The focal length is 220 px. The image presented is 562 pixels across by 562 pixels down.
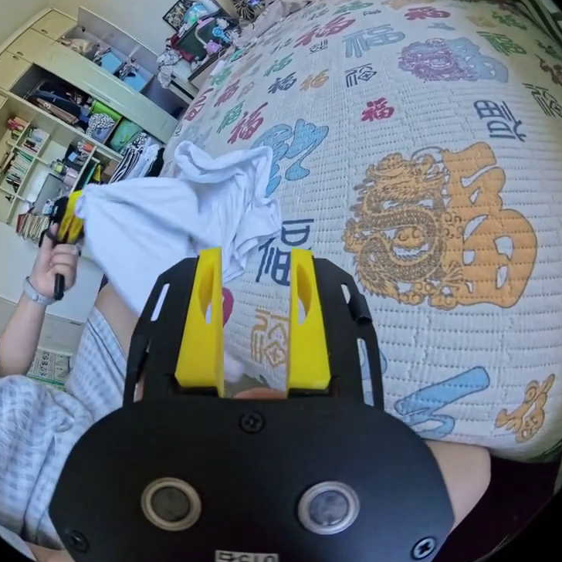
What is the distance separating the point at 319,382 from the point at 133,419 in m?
0.054

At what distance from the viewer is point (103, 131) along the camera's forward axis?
1.635 metres

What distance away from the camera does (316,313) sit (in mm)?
83

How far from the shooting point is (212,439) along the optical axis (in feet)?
0.143

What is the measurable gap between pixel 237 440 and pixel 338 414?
26 millimetres

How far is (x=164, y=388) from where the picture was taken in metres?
0.056

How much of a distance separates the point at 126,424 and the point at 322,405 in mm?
52

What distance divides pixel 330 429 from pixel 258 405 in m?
0.019

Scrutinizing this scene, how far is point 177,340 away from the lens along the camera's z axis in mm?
69

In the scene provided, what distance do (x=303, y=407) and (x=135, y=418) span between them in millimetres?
44

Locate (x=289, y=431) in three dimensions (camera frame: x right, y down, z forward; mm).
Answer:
(3, 37, 47)

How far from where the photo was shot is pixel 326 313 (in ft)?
0.273

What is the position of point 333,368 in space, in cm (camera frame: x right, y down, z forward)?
(1.7, 2.8, 6.7)

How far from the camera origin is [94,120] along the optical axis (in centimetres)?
149.4

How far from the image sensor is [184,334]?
71mm

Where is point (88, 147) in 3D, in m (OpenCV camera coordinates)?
(-2.178, -1.482, 1.519)

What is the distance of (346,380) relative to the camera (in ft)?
0.212
